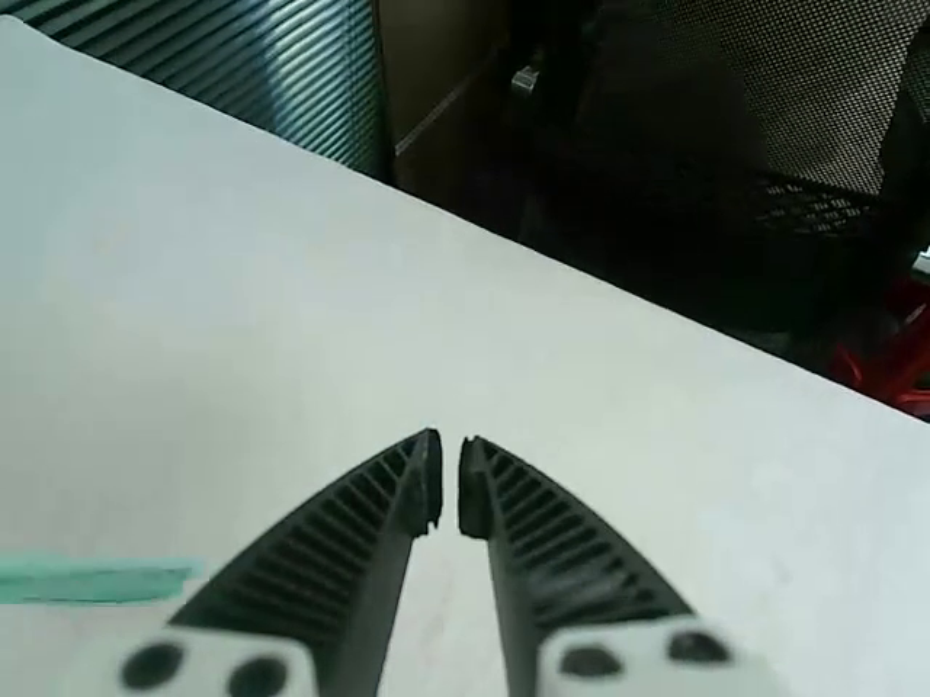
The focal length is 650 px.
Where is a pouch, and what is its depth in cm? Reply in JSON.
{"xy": [95, 583], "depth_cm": 32.2}
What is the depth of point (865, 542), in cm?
39.3
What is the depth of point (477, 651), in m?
0.332
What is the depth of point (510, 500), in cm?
11.7
